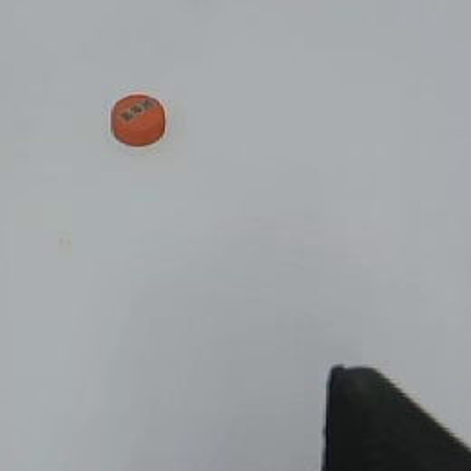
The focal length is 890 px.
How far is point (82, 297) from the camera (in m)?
0.408
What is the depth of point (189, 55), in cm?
50.1
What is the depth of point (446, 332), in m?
0.399
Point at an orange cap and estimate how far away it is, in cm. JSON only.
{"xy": [136, 116], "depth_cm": 46.0}
